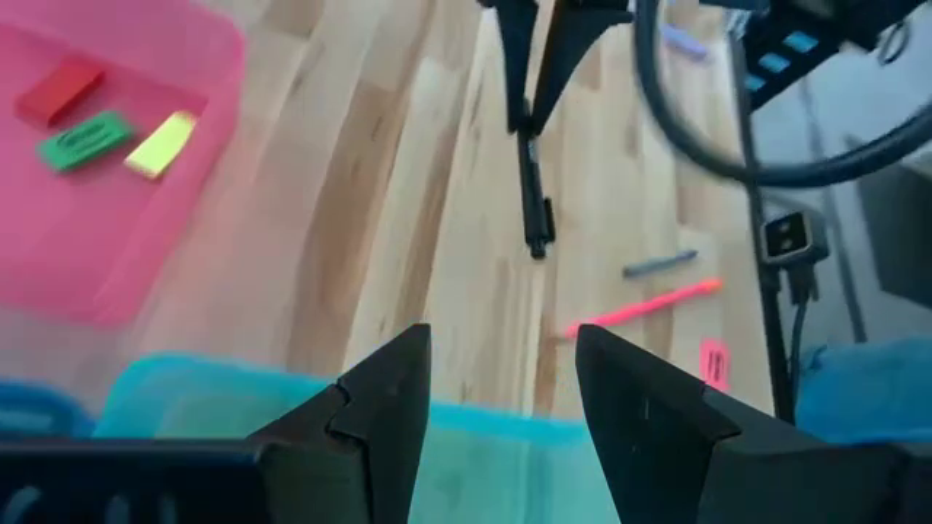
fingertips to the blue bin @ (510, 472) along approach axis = 14.5 cm.
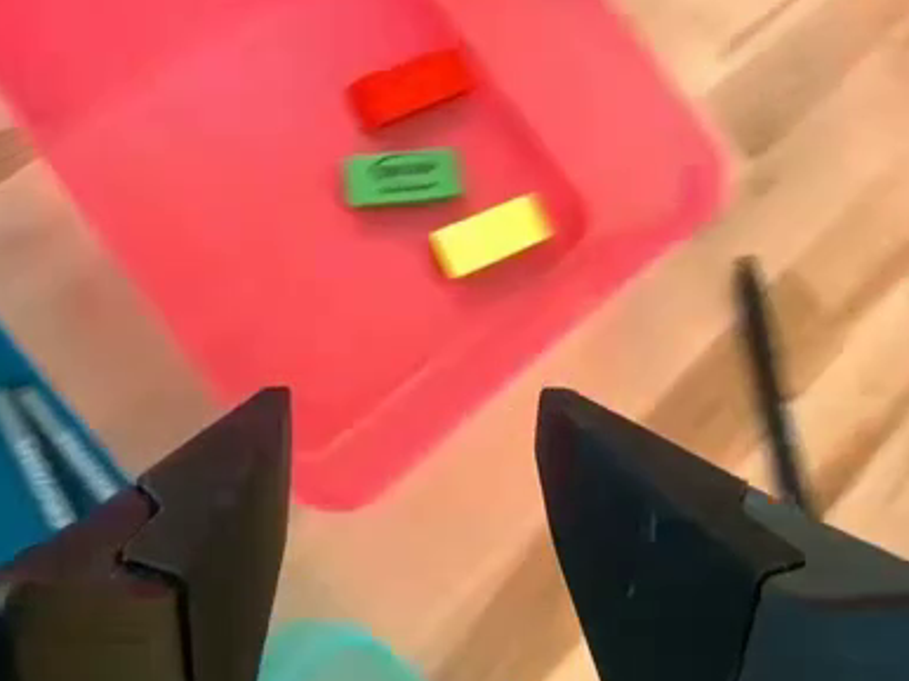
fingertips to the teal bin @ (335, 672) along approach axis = 10.9 cm.
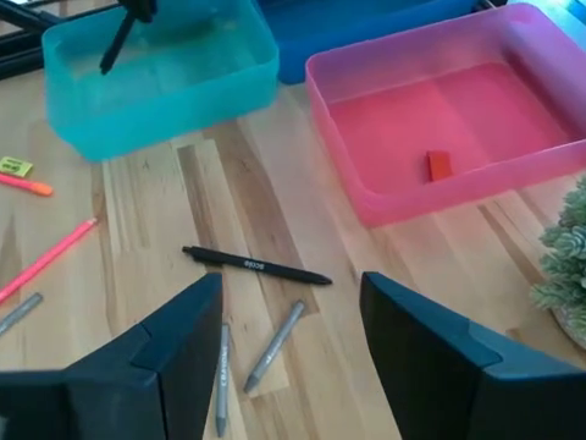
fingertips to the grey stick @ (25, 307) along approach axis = 22.6 cm.
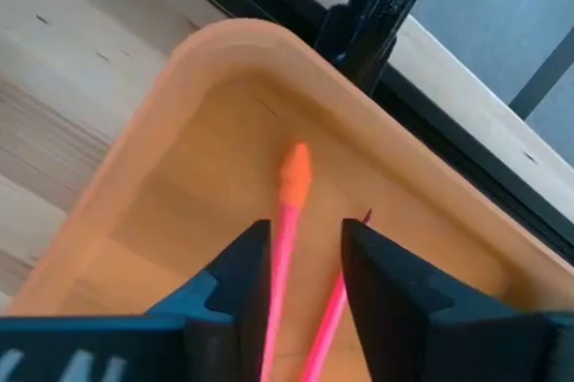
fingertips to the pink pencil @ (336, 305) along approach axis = 4.0 cm.
